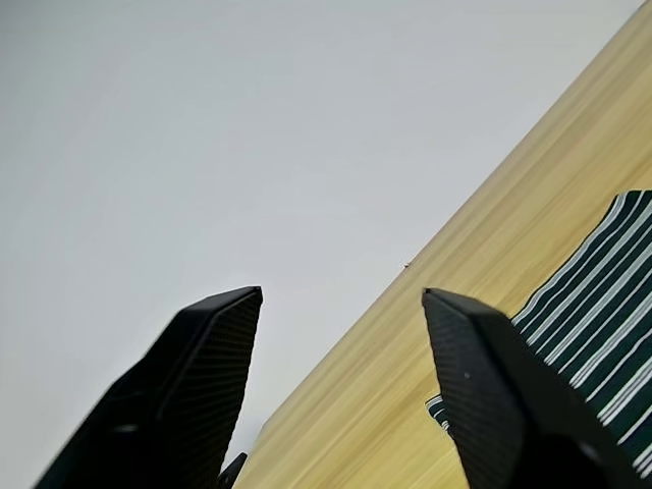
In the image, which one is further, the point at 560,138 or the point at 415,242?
the point at 415,242

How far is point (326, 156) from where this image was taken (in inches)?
26.78

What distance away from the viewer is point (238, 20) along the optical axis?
64.3cm

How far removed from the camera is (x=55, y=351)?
2.512ft

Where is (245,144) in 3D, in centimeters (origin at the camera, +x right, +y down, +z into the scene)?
(-19.5, -26.5, 68.0)

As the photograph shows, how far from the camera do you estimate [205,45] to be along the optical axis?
65.7 centimetres

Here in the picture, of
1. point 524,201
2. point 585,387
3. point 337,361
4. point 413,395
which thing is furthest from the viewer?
point 337,361

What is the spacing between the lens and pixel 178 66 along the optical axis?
0.67 meters

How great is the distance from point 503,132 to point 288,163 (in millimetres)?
461

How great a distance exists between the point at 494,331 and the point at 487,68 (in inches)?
29.50

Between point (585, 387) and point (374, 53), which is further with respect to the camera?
point (374, 53)

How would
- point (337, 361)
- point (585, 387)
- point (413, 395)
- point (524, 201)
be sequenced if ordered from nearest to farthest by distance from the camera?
point (585, 387) → point (413, 395) → point (524, 201) → point (337, 361)

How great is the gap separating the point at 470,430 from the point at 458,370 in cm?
1.3

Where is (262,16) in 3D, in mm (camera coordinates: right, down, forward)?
(-148, -513, 639)

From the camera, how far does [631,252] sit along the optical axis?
273 mm

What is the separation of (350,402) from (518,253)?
329mm

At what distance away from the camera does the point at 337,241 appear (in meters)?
0.71

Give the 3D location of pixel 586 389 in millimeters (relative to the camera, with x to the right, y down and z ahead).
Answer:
(184, 91, 224)

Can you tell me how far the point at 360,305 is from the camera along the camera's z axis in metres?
0.73

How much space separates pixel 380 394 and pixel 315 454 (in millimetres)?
140

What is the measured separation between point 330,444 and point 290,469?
10.4cm

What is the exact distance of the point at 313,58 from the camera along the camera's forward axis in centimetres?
64.6

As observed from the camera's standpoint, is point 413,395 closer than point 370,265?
Yes
